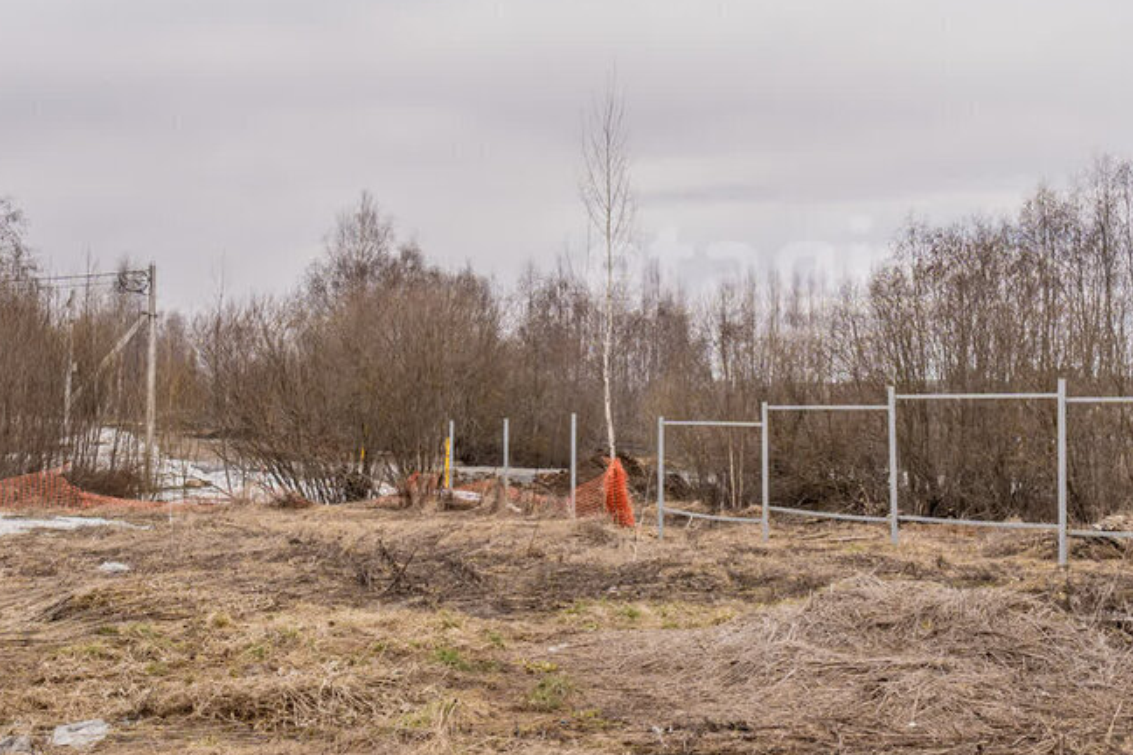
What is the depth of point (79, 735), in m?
5.805
